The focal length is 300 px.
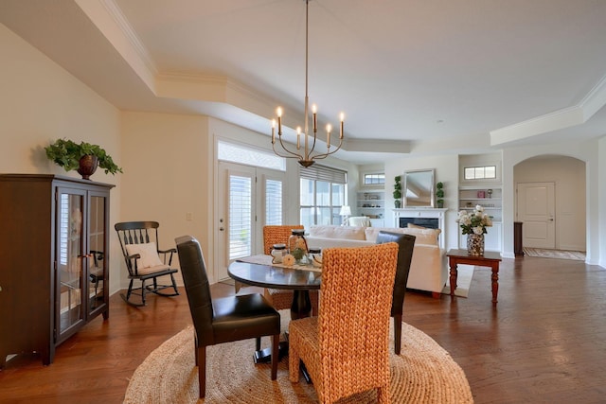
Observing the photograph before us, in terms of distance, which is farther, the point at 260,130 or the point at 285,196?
the point at 285,196

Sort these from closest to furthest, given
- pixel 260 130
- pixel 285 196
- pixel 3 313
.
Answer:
1. pixel 3 313
2. pixel 260 130
3. pixel 285 196

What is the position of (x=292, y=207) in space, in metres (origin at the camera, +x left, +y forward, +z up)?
(0.23, 6.38, -0.12)

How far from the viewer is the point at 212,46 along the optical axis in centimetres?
310

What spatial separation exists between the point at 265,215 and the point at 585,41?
188 inches

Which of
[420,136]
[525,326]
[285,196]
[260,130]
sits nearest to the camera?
[525,326]

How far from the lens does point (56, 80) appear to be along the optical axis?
294 centimetres

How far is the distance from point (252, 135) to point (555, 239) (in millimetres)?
8542

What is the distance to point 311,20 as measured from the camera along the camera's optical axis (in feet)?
8.67

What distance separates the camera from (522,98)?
4.60 metres

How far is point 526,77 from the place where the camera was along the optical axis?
3814mm

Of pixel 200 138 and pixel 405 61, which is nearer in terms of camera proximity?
pixel 405 61

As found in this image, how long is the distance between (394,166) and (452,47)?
5702 millimetres

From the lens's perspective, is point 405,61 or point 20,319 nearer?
point 20,319

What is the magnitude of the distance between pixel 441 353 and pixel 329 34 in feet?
9.91

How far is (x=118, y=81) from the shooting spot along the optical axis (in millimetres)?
3293

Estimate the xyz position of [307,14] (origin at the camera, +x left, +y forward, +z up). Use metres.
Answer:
(-0.04, 2.56, 1.61)

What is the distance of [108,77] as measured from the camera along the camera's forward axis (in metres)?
3.19

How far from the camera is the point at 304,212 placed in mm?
7348

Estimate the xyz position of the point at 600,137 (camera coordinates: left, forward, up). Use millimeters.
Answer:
(-5934, 5938, 1283)

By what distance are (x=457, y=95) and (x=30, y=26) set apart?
4.94 metres

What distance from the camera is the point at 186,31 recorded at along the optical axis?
2.82 metres

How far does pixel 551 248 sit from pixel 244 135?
8.67 m
